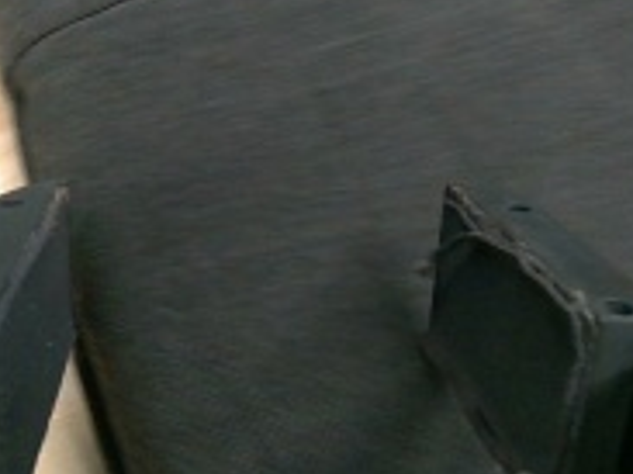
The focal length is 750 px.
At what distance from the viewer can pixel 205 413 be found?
4.59 inches

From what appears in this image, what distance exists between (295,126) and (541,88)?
0.07 metres

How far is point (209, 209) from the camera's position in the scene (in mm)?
146

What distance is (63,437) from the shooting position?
10.2 centimetres

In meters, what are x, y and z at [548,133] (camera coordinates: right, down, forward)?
(0.054, -0.025, 0.189)

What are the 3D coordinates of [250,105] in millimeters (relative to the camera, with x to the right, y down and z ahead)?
(-15, -29, 165)

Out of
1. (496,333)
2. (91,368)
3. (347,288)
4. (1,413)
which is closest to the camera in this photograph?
(1,413)

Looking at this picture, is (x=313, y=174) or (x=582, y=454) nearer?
(x=582, y=454)

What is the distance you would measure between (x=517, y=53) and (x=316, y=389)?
11.4cm

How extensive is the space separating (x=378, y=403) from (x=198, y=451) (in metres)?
0.03

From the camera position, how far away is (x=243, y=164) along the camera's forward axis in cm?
15.7

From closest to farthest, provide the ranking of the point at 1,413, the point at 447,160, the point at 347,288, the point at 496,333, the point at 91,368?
the point at 1,413
the point at 496,333
the point at 91,368
the point at 347,288
the point at 447,160

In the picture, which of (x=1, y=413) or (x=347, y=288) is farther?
(x=347, y=288)

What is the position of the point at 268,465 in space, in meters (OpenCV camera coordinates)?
(-0.008, 0.034, 0.113)

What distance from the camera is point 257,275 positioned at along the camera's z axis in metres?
0.14

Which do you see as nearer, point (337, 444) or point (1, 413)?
point (1, 413)

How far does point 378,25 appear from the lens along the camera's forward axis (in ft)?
0.62

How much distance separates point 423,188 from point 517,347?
0.08 metres

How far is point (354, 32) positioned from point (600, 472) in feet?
0.42

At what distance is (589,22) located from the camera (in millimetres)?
211

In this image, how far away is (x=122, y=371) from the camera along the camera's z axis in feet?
0.38

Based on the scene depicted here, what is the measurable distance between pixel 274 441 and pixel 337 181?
6.4 cm

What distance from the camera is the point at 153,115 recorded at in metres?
0.15
